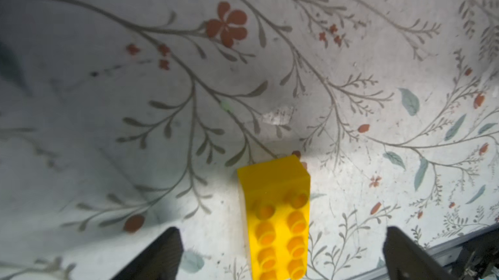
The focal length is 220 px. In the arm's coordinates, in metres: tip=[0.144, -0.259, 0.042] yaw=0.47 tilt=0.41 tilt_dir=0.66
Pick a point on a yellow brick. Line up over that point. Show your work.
Yellow brick: pixel (276, 223)
Spot straight below the gripper: (275, 226)
Gap right in the image ~ 0.001 m
Gap up in the image ~ 0.000 m
Image right, in the arm's axes = (cos(yaw), sin(yaw)) = (cos(0.47), sin(0.47)) = (0.892, 0.453)
Image up, in the arm's axes = (-sin(yaw), cos(yaw)) = (-0.453, 0.892)
Move = gap right * image right + gap up * image up = 0.001 * (0.892, 0.453) + 0.000 * (-0.453, 0.892) = (0.001, 0.000) m
New position = tip + move = (0.144, -0.259) + (0.001, 0.000) = (0.145, -0.259) m
Length of the move = sqrt(0.001**2 + 0.000**2) = 0.001 m
Lined up before the move (within 0.02 m)? 0.001 < 0.02, so yes
